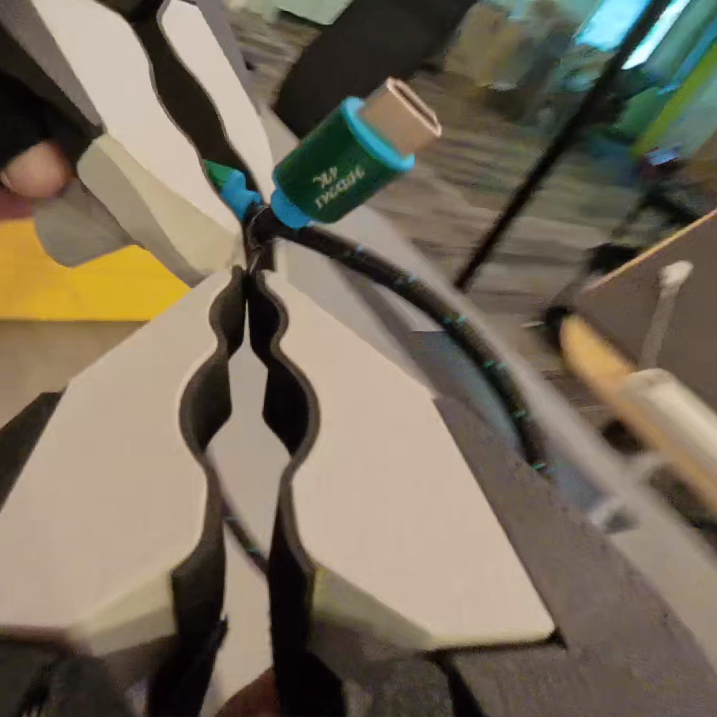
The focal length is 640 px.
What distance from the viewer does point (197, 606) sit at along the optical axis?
2.89 inches

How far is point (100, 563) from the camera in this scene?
0.067m

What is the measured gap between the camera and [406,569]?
0.073m

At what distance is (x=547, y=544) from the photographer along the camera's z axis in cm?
7.9

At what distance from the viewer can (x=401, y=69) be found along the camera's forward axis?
47.07 inches

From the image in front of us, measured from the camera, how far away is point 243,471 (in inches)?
16.69

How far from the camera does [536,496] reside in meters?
0.085

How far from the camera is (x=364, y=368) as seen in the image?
103 mm
